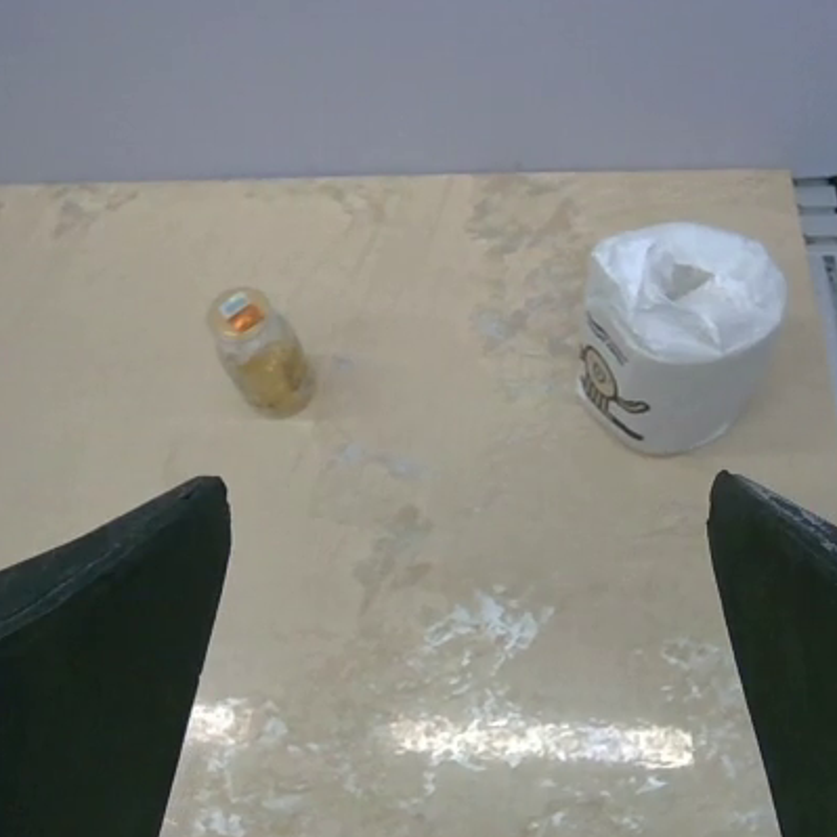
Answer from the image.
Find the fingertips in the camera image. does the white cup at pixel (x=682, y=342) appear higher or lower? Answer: Higher
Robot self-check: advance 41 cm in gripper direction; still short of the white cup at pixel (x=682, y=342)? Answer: No
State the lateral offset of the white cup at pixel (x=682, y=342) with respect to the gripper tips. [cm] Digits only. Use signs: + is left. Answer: -11.3
